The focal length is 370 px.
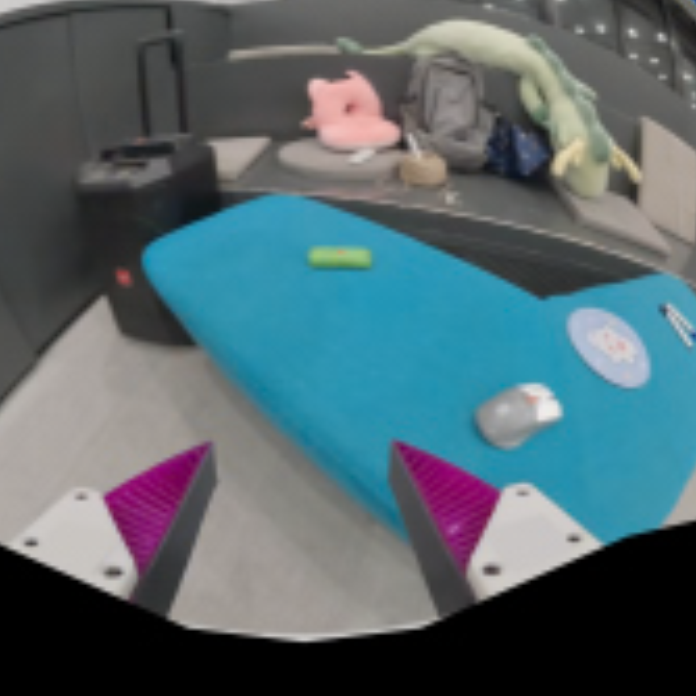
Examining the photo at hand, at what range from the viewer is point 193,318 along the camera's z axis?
56.3cm

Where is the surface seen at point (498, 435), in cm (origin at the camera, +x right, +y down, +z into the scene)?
(17.8, 10.5, 39.6)

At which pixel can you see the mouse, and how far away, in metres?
(518,414), 0.395 metres

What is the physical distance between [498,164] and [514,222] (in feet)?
1.373

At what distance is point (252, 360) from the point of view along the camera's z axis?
19.25 inches

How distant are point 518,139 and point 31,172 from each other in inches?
63.69

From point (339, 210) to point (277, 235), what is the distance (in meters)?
0.267

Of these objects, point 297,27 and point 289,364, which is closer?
point 289,364

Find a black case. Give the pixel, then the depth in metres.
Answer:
(139, 243), 0.739 metres

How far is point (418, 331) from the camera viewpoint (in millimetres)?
539

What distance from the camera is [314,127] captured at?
1160mm

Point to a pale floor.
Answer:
[27, 431]

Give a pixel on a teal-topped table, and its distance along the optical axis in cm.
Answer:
[339,327], 53.8 cm

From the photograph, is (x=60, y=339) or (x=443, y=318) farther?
(x=60, y=339)

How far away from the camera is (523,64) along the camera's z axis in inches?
34.96

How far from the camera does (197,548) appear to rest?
0.661 meters

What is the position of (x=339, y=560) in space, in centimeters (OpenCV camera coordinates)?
(-0.4, 45.8, 68.6)

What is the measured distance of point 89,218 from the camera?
2.324 feet

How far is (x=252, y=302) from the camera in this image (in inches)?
22.47

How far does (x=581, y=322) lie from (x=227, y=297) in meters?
0.629

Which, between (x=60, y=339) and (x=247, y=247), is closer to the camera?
(x=247, y=247)
